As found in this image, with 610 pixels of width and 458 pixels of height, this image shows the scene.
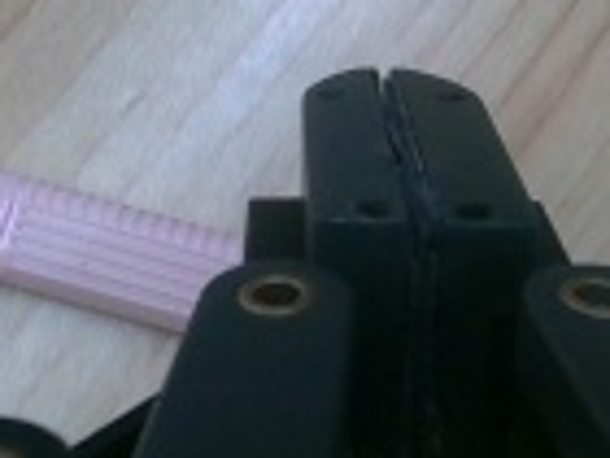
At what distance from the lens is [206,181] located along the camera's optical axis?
11.9cm

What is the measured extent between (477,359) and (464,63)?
5.2 centimetres

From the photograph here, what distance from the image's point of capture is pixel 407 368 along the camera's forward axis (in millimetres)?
84

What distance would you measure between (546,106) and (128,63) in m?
0.055

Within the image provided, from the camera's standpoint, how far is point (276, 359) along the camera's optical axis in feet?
0.225

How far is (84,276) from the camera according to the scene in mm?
117

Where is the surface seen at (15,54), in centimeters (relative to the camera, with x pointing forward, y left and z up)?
(12.2, 3.8, 2.3)

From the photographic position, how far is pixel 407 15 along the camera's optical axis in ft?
0.408

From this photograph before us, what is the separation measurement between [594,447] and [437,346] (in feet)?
0.071

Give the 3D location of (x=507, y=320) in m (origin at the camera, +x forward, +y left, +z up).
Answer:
(0.082, -0.018, -0.008)

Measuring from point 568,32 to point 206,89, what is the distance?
4.9 centimetres

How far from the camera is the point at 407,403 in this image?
0.278 feet

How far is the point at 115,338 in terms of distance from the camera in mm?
115

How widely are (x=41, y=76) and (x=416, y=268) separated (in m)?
0.063

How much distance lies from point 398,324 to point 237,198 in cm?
4.2

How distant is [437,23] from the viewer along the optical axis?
0.124m

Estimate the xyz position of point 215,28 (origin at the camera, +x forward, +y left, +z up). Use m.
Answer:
(0.123, 0.012, 0.026)

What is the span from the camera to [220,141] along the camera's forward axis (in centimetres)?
12.0
